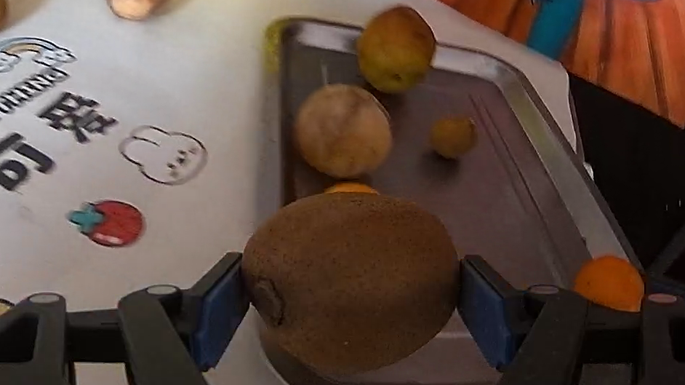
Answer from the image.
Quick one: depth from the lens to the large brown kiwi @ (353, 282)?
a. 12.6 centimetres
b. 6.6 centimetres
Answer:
a. 12.6 centimetres
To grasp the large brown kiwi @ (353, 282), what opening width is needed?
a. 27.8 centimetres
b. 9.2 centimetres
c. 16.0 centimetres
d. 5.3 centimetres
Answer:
d. 5.3 centimetres
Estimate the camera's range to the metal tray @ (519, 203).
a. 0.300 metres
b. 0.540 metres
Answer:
a. 0.300 metres
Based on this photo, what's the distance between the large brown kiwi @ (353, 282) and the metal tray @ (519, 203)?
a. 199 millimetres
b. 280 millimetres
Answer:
a. 199 millimetres
